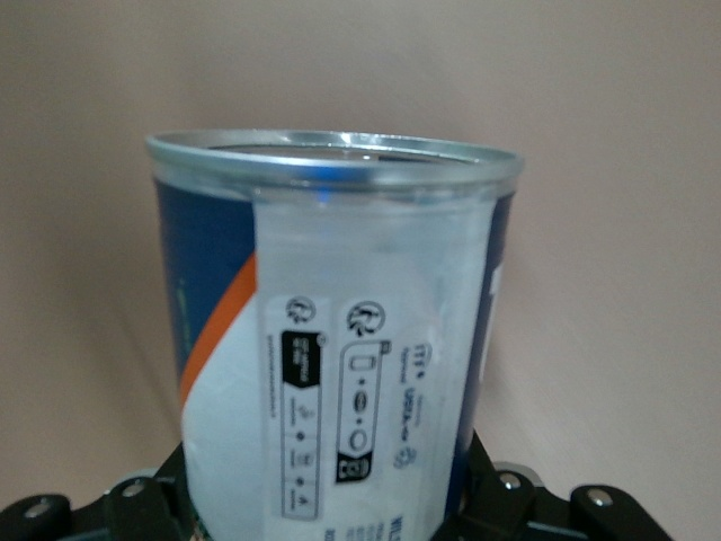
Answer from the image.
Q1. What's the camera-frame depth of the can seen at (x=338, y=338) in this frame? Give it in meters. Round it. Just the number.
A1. 0.08

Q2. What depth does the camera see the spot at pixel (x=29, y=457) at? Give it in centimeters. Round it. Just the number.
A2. 25

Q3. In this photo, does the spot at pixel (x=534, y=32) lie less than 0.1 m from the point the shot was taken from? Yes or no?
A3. no

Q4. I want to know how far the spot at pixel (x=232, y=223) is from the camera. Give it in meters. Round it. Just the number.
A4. 0.08

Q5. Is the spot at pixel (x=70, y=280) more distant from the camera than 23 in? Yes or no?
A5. no

